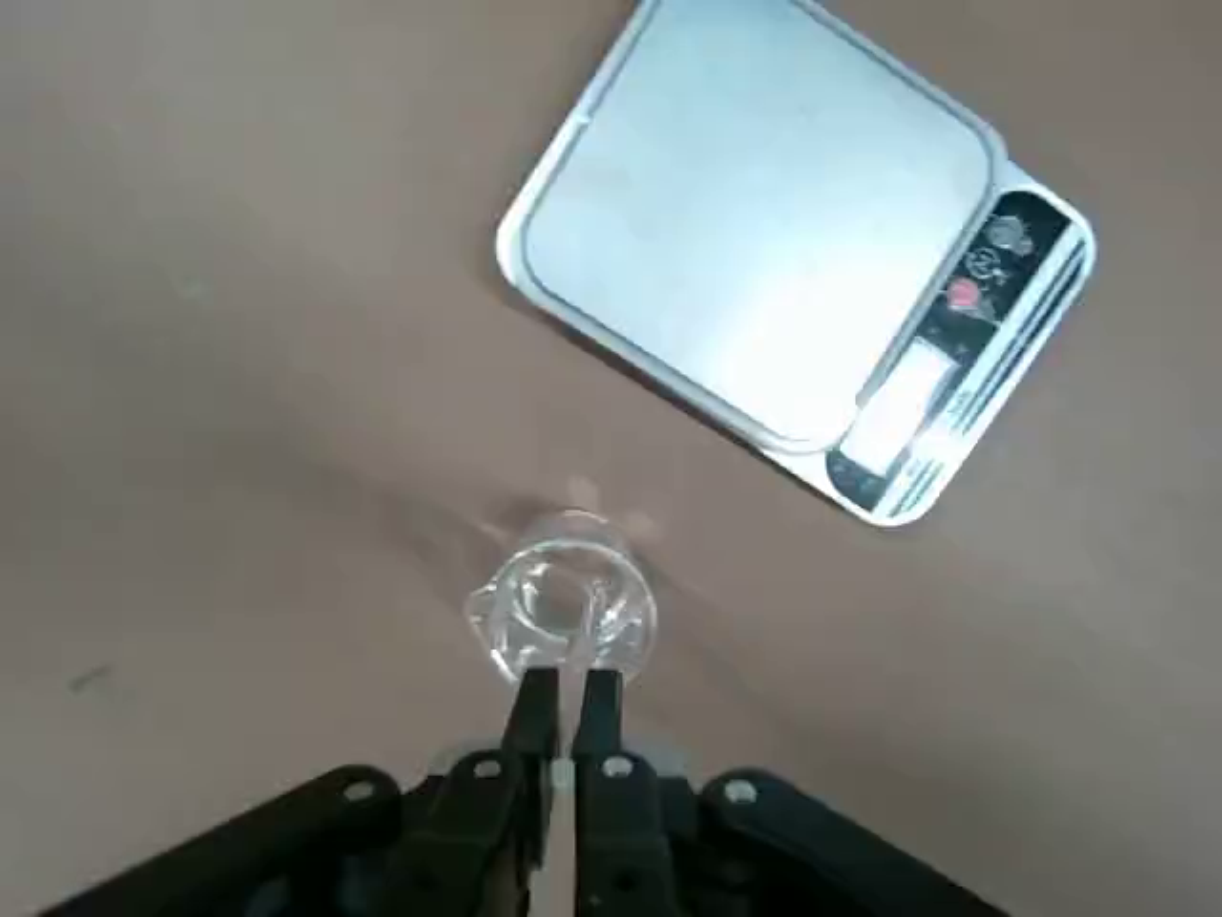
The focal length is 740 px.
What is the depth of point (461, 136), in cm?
29.7
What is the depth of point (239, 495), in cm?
31.1
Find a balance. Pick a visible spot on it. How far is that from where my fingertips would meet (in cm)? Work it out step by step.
Where the fingertips would meet: at (574, 709), depth ≈ 15.6 cm
Balance: at (762, 220), depth ≈ 27.1 cm
Forward = object depth - fingertip depth = 27.1 - 15.6 = 11.5 cm
Right of the fingertips ≈ 6.3 cm
Down from the fingertips ≈ -14.2 cm
Total distance = sqrt(forward^2 + right^2 + down^2) = sqrt(11.5^2 + 6.3^2 + (-14.2)^2) = 19.3 cm
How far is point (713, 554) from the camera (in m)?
0.320
